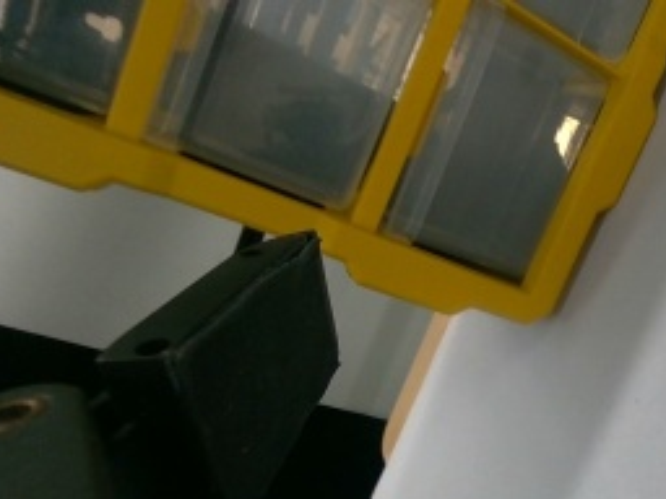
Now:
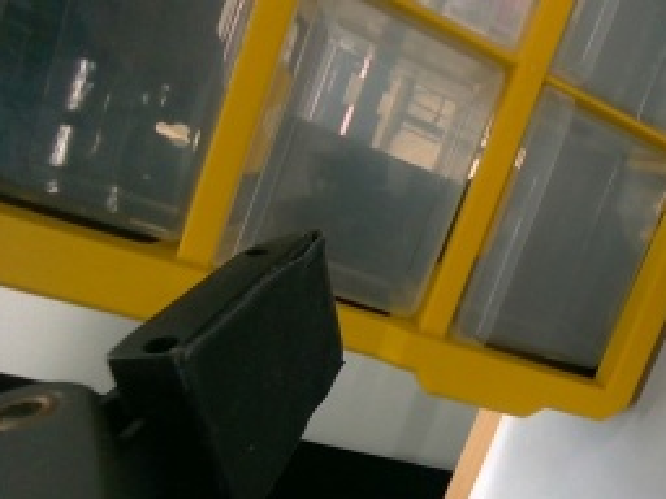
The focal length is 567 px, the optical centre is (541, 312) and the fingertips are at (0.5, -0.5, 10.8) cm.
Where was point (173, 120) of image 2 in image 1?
[102, 12]
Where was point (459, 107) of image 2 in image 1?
[396, 4]
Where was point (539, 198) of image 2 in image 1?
[470, 101]
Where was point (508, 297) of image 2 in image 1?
[436, 200]
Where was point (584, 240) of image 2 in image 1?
[511, 150]
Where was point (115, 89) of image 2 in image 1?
out of view
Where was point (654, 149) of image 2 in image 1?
[582, 66]
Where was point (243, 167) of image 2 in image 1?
[173, 48]
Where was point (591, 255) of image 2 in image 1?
[519, 166]
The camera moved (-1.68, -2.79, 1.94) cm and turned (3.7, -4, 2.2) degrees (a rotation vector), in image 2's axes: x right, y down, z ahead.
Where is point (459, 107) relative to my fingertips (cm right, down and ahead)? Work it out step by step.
Same point in image 1: (396, 4)
Lens distortion: small
Corrected for the turn = (396, 4) rotated by (-3.7, 4, -2.2) degrees = (431, 59)
Shift in y = 59 - 107 = -48 px
Pixels from centre = 59 - 312 = -253 px
Depth = (focal length * move down - pixels from centre * move ahead) / shift = (567 * (-2.79) - (-253) * 1.94) / (-48) = (-1581.93 - (-490.82)) / (-48) = -1091.11 / (-48) = 22.7 cm
Right of the camera = (x - centre x) * depth / focal length = (459 - 541) * 22.7 / 567 = -3.3 cm
Down from the camera = (y - centre y) * depth / focal length = (107 - 312) * 22.7 / 567 = -8.2 cm
Offset = (right, down, depth) - fingertips = (-3.3, -8.2, 22.7) - (0.5, -0.5, 10.8) = (-3.8, -7.7, 11.9) cm
Is that point where the fingertips would close? no
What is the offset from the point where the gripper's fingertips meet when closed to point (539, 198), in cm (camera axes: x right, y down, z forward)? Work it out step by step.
Same point in image 1: (470, 101)
Lens distortion: small
Corrected for the turn = (470, 101) rotated by (-3.7, 4, -2.2) degrees = (504, 145)
Shift in y = 145 - 198 = -53 px
Pixels from centre = 145 - 312 = -167 px
Depth = (focal length * move down - pixels from centre * move ahead) / shift = (567 * (-2.79) - (-167) * 1.94) / (-53) = (-1581.93 - (-323.98)) / (-53) = -1257.95 / (-53) = 23.7 cm
Right of the camera = (x - centre x) * depth / focal length = (539 - 541) * 23.7 / 567 = -0.1 cm
Down from the camera = (y - centre y) * depth / focal length = (198 - 312) * 23.7 / 567 = -4.8 cm
Offset = (right, down, depth) - fingertips = (-0.1, -4.8, 23.7) - (0.5, -0.5, 10.8) = (-0.6, -4.3, 12.9) cm
Is that point where the fingertips would close? no
